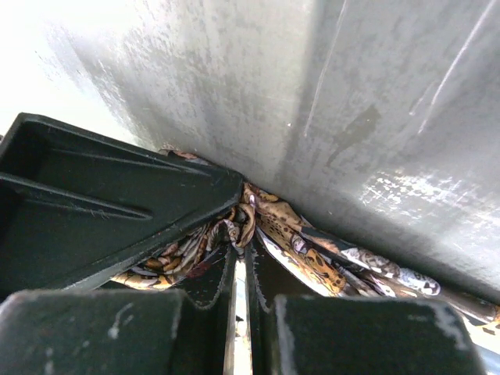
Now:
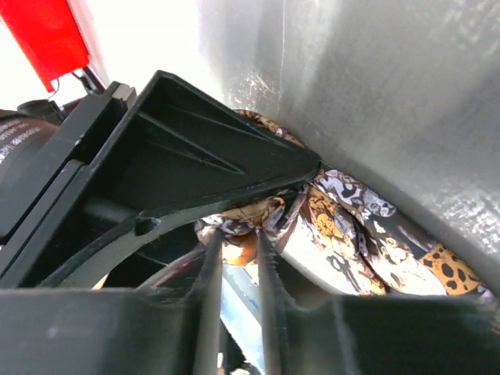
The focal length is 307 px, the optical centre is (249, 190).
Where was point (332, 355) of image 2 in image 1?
on the gripper
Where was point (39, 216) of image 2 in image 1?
out of view
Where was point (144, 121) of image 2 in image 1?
moved
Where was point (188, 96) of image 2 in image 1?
moved
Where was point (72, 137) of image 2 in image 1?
out of view
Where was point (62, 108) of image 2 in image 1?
out of view
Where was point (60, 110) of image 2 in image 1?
out of view
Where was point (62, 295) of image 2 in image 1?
on the gripper
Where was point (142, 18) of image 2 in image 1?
out of view
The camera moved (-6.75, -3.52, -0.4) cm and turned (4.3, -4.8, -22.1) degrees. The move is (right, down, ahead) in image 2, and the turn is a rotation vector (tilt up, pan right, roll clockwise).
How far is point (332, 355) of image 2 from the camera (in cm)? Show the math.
In image 1: it moves with the camera, so can't triangulate
Depth by eye ≈ 3.2 cm
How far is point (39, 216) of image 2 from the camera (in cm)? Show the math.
In image 1: out of view, so can't triangulate
Depth by eye ≈ 9.2 cm
